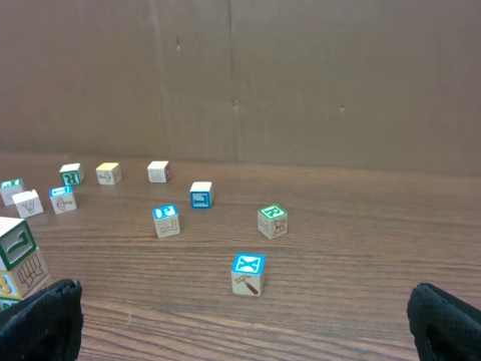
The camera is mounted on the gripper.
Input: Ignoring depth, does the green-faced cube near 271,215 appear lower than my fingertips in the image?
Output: no
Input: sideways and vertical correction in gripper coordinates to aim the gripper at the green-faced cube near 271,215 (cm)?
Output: 2.0 cm to the right / 14.4 cm down
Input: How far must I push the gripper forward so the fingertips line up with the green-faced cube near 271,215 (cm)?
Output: 29.0 cm
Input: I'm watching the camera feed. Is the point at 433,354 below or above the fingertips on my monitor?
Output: below
